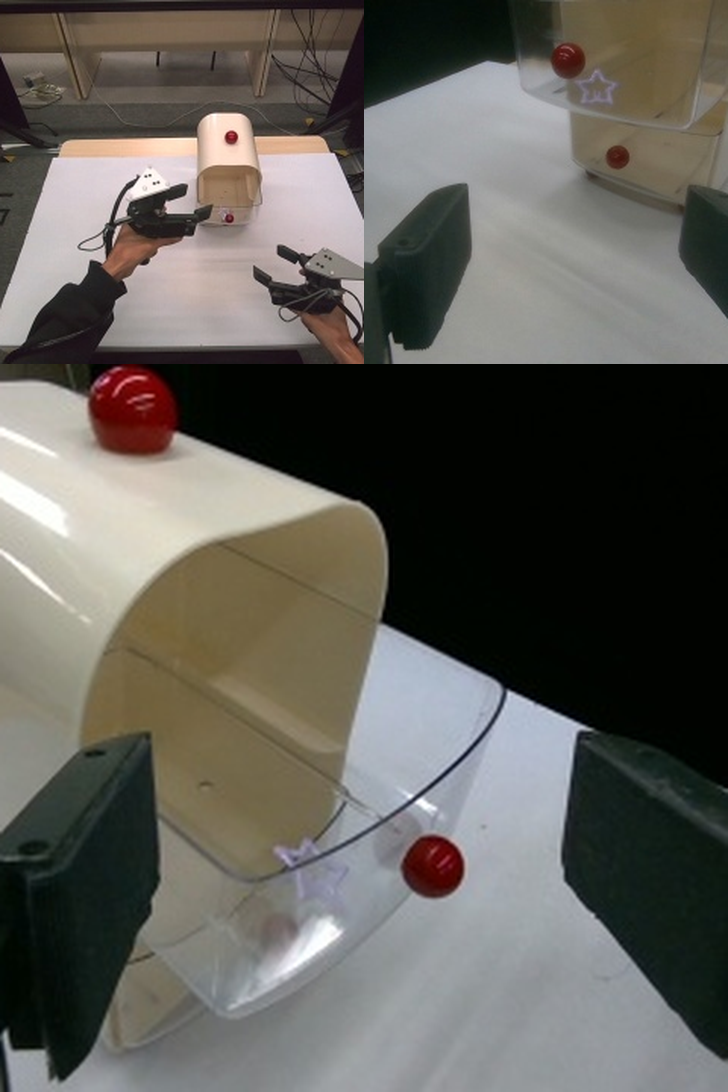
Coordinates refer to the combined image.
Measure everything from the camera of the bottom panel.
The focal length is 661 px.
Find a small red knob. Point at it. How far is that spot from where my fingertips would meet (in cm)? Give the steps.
Where the fingertips would meet: pixel (366, 771), depth ≈ 11.4 cm
Small red knob: pixel (435, 865), depth ≈ 17.8 cm
Ahead = object depth − fingertip depth = 17.8 − 11.4 = 6.4 cm
Right of the fingertips ≈ 2.4 cm
Down from the fingertips ≈ 3.0 cm
Straight-line distance = √(ahead² + right² + down²) = √(6.4² + 2.4² + 3.0²) = 7.5 cm
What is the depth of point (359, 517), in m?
0.20
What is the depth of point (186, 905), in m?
0.16
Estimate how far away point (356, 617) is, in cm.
24.3
